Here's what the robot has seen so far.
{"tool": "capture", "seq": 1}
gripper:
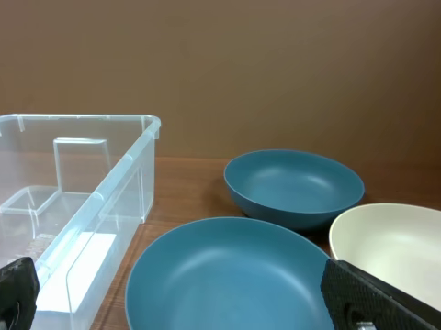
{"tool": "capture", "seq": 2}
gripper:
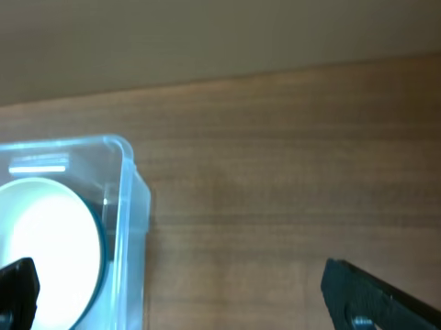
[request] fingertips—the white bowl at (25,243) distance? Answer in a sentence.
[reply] Right now, the white bowl at (25,243) is 385mm from the gripper tips.
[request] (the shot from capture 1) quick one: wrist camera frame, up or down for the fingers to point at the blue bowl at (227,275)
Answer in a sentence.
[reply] To face the blue bowl at (227,275) head-on, the arm should shift in its camera frame down.
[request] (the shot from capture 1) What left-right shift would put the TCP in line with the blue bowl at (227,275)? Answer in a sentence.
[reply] The left/right displacement of the blue bowl at (227,275) relative to the tool tip is 44mm right.
